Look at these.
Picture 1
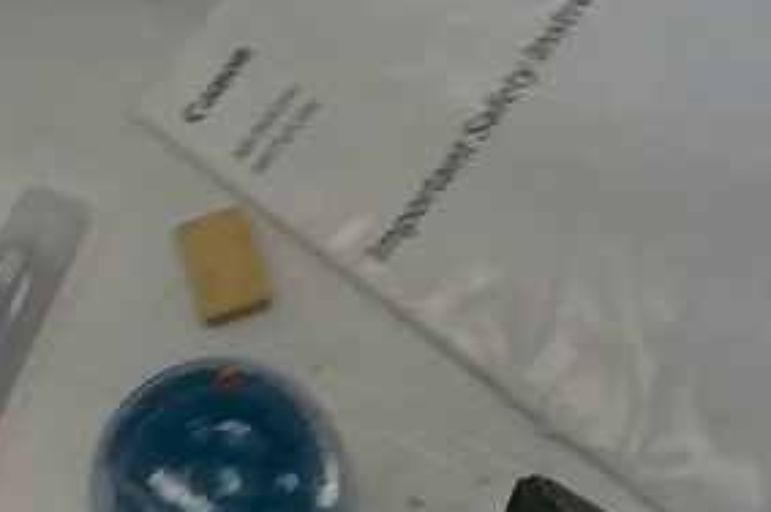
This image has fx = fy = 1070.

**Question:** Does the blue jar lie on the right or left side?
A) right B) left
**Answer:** B

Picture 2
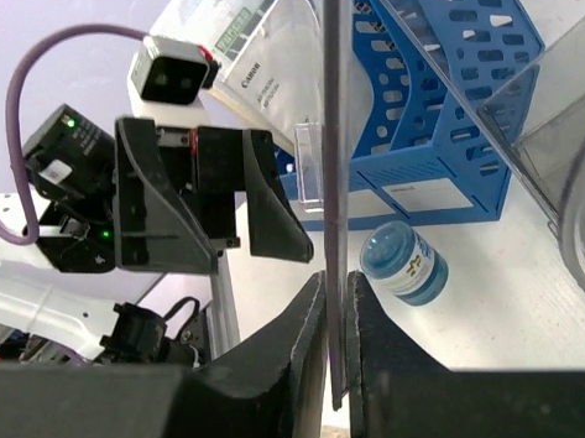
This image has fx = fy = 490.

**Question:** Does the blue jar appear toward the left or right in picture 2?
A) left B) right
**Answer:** B

